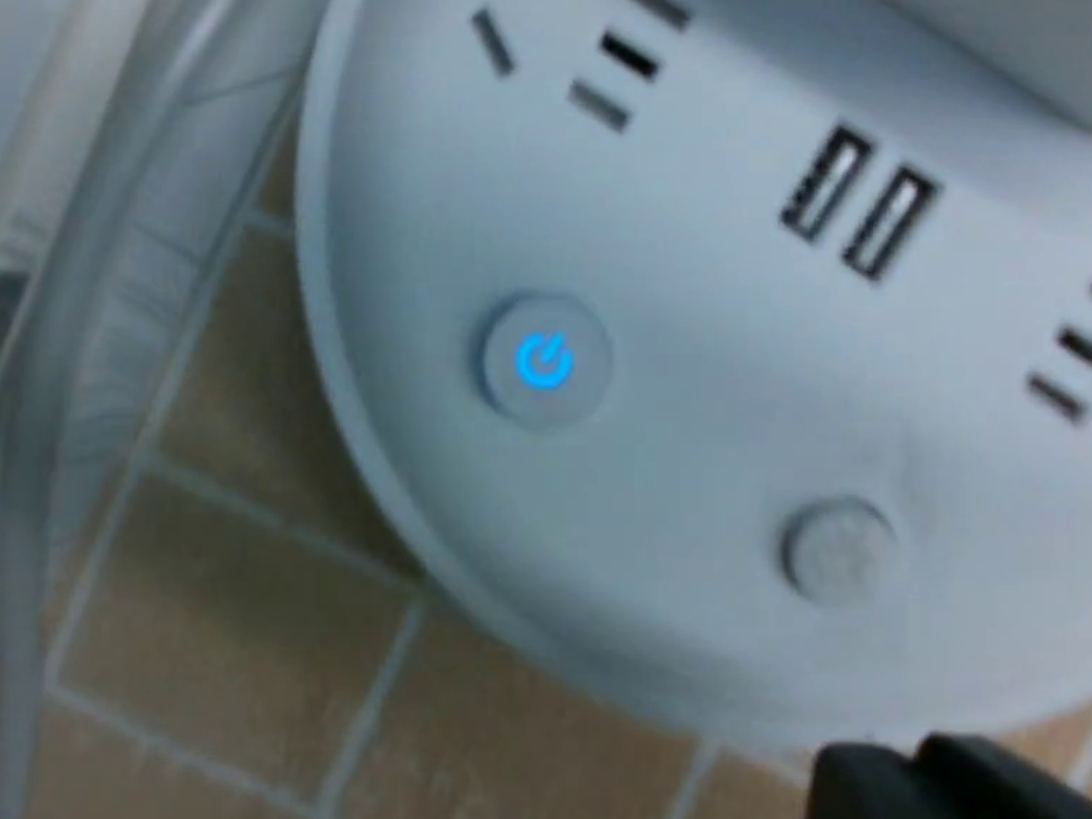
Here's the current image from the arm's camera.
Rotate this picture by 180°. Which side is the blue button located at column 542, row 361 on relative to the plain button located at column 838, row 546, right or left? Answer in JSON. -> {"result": "right"}
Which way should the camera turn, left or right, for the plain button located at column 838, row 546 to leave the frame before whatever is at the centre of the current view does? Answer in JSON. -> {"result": "left"}
